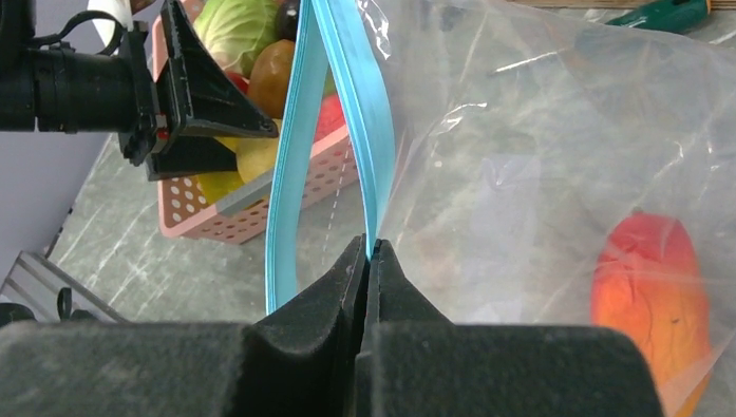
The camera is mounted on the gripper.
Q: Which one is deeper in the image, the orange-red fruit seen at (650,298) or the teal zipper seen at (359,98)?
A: the orange-red fruit
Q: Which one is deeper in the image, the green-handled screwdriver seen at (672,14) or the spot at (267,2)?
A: the spot at (267,2)
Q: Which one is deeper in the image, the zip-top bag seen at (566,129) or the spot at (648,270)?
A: the zip-top bag seen at (566,129)
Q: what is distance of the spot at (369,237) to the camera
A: about 12 cm
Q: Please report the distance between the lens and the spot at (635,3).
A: about 33 cm
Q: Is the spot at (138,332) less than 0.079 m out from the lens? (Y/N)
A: Y
